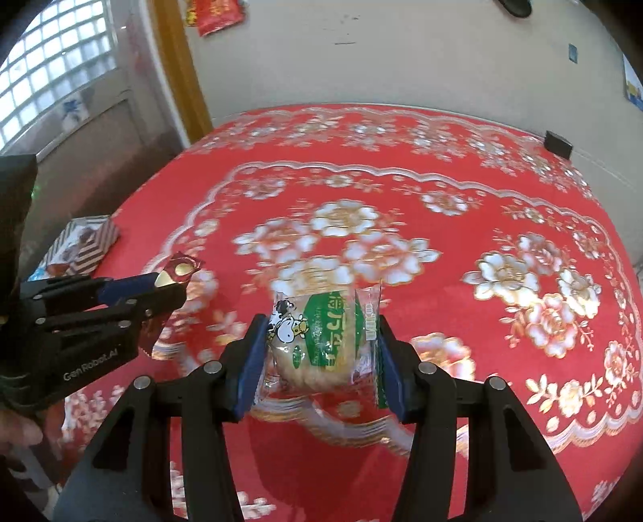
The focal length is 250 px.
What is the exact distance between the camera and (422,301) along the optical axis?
0.528ft

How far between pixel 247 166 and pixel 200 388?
32.6 centimetres

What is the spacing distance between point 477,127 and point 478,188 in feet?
0.832

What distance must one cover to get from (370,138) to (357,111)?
6.09 inches

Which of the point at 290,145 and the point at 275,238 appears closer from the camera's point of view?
the point at 275,238

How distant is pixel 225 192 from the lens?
0.287 m

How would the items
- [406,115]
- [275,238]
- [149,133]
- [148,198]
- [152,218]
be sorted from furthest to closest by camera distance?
[149,133] → [406,115] → [148,198] → [152,218] → [275,238]

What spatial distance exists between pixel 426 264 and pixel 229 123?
0.583 m

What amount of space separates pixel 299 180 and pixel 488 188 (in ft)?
0.752

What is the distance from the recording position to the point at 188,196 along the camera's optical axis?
0.993 feet

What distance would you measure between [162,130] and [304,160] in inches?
22.16

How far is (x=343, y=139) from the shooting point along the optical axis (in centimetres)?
34.5

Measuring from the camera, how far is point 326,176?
277mm

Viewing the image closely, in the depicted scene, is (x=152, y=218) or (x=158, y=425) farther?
(x=152, y=218)

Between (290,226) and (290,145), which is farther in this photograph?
(290,145)

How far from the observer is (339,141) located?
34.1 cm

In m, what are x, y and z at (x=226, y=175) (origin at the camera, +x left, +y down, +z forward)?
(0.133, -0.125, 0.321)

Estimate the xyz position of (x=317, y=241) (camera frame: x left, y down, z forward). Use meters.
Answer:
(0.001, -0.018, 0.210)

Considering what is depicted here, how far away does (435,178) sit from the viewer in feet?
0.832

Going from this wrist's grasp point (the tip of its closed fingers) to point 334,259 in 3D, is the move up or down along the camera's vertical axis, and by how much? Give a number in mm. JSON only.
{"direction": "up", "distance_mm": 39}

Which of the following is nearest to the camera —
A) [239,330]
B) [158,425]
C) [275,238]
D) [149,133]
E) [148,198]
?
[158,425]

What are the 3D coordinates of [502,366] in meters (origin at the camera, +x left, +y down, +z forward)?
(-0.121, 0.068, 0.119)

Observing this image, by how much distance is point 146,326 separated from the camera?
0.138 m

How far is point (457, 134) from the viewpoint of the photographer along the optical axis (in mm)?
335

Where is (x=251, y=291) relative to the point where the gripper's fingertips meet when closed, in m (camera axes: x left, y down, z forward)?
(0.053, -0.014, 0.057)

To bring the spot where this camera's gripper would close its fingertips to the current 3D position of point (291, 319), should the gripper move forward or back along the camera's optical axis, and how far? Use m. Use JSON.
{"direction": "back", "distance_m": 0.019}

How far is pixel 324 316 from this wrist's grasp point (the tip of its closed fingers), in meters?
0.025
